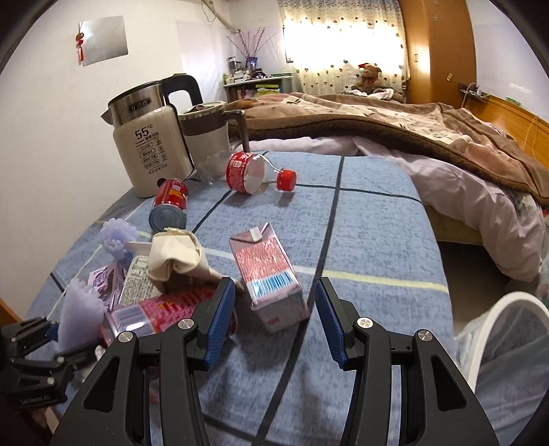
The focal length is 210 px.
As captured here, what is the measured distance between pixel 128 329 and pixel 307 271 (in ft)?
0.502

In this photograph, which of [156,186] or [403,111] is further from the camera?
[403,111]

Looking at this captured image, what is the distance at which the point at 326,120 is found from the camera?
0.527 metres

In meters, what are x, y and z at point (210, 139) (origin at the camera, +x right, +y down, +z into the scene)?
(-0.105, -0.153, 0.320)

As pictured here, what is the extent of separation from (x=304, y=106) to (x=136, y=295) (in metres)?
1.403

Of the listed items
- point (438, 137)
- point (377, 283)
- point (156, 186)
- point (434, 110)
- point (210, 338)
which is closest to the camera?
point (210, 338)

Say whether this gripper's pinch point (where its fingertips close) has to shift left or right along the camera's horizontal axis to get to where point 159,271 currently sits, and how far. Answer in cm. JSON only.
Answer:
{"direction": "left", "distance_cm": 6.9}

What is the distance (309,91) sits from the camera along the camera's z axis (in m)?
2.095

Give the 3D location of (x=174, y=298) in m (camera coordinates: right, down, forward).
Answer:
(-0.063, 0.042, 0.119)

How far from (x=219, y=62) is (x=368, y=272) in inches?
102.44

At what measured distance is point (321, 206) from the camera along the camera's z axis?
0.264 m

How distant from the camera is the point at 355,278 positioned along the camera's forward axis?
0.580 feet

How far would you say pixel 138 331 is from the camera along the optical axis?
0.088m

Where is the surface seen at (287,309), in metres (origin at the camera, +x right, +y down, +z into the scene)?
(0.009, 0.051, 0.131)

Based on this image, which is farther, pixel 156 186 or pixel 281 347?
pixel 156 186

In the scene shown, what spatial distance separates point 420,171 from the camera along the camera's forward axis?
1.404 ft

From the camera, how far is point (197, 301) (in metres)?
0.124

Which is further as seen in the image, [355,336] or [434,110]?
[434,110]

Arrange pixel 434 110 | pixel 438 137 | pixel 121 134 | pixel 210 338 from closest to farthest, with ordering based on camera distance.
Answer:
pixel 210 338 < pixel 121 134 < pixel 438 137 < pixel 434 110

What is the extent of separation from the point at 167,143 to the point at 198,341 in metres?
0.369

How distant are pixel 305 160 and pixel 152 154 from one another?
0.926ft

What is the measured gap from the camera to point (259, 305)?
0.392 feet

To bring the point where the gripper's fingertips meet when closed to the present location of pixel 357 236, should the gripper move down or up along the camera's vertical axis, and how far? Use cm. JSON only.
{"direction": "up", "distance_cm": 3.1}

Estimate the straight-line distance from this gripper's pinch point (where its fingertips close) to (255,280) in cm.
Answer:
1.3

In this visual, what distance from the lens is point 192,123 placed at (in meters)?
0.296

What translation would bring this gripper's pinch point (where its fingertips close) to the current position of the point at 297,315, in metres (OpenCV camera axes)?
(0.016, 0.023, 0.013)

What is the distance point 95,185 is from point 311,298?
1354 mm
